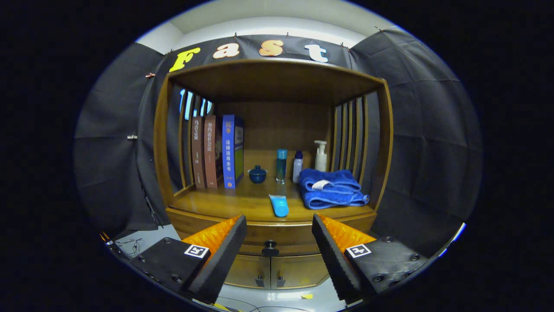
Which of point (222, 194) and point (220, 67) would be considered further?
point (222, 194)

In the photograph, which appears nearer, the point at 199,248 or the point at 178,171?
the point at 199,248

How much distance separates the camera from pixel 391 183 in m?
0.667

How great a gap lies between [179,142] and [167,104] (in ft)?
0.459

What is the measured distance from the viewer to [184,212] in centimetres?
26.4

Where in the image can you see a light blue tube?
(279, 205)

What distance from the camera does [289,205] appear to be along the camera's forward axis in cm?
35.2

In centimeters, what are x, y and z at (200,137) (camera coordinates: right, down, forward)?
(-24.9, -8.8, 38.8)

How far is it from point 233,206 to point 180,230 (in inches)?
7.15

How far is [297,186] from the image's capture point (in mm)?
496

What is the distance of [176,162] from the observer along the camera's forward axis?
879 mm

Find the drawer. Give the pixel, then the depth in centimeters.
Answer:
(277, 236), 27.2 centimeters

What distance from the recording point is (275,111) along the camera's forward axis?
580 millimetres

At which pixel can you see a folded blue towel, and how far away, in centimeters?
(331, 188), 33.7 centimeters

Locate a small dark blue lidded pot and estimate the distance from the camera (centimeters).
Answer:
[257, 174], 49.2 centimeters

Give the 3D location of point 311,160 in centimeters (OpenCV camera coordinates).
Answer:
(13.9, -0.4, 62.6)

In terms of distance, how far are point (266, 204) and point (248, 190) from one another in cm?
11.3

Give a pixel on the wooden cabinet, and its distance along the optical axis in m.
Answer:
(272, 130), 0.592 m

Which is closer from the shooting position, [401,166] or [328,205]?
[328,205]

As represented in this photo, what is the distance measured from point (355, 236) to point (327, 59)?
1.438 meters

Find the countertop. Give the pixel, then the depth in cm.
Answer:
[242, 203], 35.0 cm

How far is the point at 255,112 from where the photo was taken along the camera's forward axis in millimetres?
575

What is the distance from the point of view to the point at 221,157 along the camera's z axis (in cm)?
48.2
